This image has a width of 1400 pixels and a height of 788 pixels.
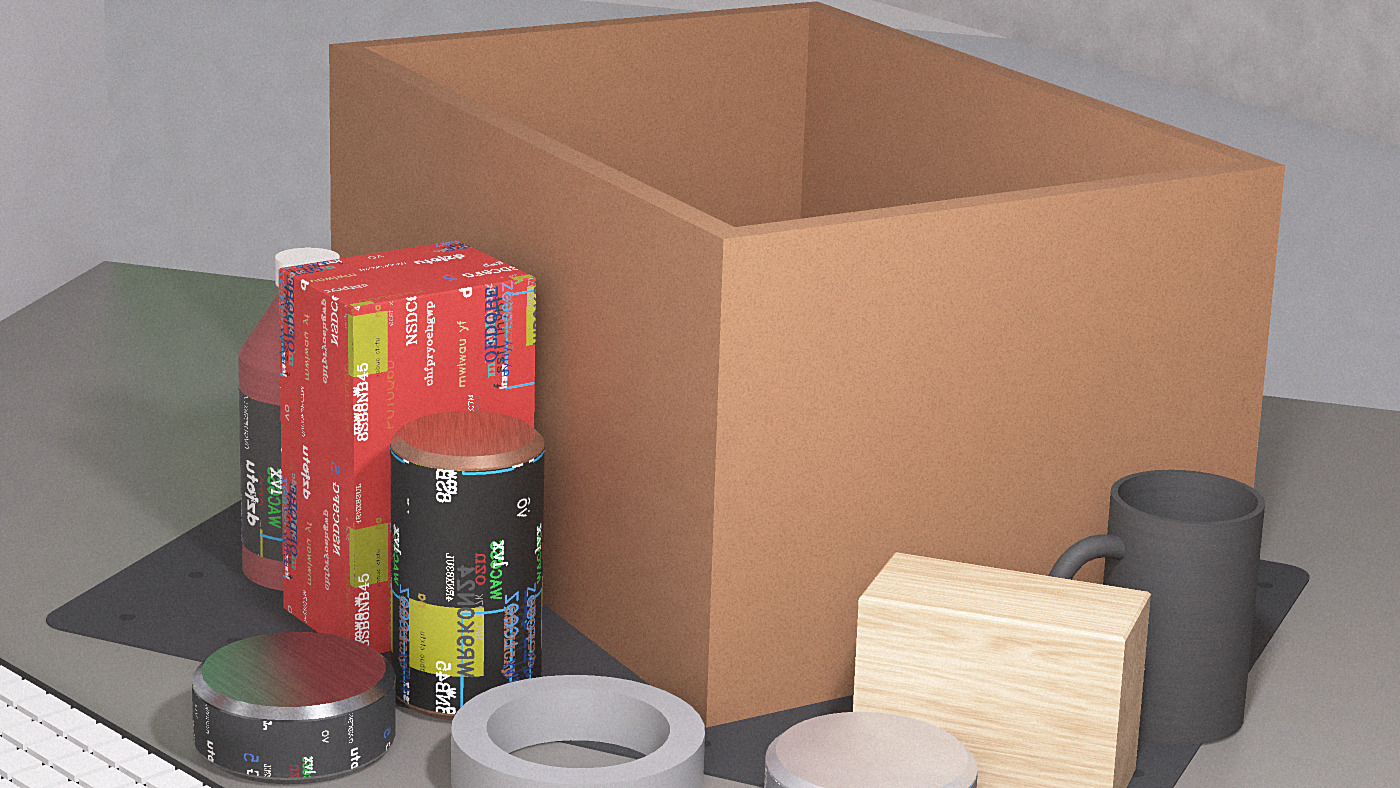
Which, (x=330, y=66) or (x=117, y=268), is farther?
(x=117, y=268)

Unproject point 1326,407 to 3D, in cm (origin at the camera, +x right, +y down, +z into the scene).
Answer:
(36.4, 0.8, 172.9)

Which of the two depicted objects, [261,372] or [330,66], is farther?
[330,66]

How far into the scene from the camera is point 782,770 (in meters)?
1.177

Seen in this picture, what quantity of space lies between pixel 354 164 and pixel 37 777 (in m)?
0.449

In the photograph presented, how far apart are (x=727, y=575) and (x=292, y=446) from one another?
0.224 m

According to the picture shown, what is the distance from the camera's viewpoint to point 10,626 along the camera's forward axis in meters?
1.373

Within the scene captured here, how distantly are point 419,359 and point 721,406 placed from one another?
15.4 cm

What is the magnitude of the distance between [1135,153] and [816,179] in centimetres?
29.2

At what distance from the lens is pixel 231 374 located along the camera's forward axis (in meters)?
1.723

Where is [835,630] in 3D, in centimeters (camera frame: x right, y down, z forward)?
(6.0, 10.4, 131.2)

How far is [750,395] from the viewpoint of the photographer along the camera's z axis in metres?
1.250

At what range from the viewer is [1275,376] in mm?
3910

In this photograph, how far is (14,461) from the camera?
5.173ft

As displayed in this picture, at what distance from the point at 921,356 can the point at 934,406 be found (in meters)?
0.026

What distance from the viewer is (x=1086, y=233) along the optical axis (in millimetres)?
1317

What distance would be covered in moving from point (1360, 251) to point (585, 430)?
10.895 ft

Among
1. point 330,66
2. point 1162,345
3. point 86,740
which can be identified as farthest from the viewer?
point 330,66

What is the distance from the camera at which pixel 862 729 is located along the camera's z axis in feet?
3.977

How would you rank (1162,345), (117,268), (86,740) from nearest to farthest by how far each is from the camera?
(86,740)
(1162,345)
(117,268)

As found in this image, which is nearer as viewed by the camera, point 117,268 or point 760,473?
point 760,473

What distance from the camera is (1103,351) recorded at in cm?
134.3

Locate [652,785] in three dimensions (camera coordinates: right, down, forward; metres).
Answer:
(-0.019, 0.157, 1.193)
